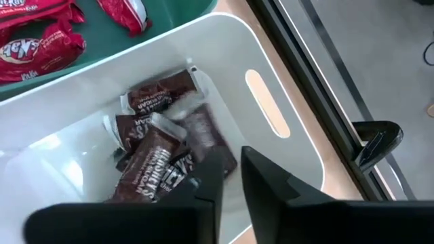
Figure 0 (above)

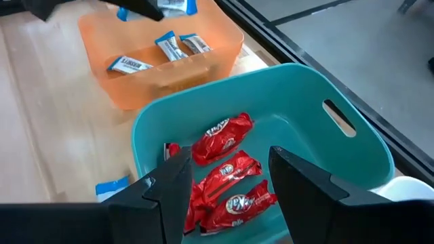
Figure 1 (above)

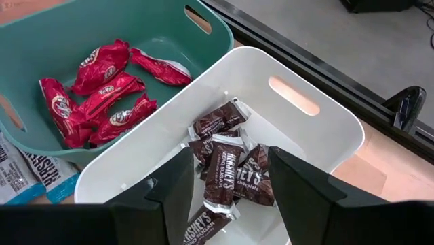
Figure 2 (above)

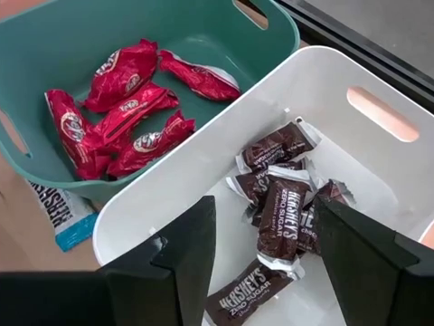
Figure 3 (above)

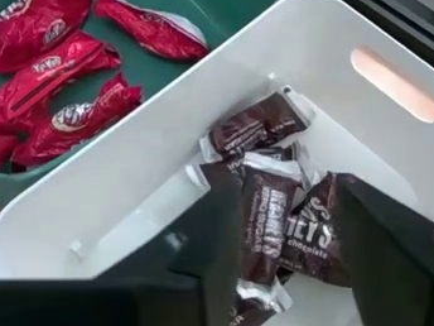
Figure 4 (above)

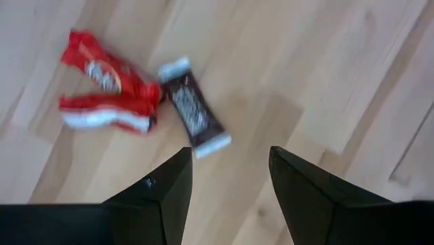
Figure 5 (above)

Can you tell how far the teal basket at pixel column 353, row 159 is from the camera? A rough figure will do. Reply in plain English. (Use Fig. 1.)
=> Close to 217 mm.
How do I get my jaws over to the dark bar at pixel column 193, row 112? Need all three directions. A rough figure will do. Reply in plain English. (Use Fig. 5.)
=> I'd say 28 mm left, 2 mm up and 66 mm forward.
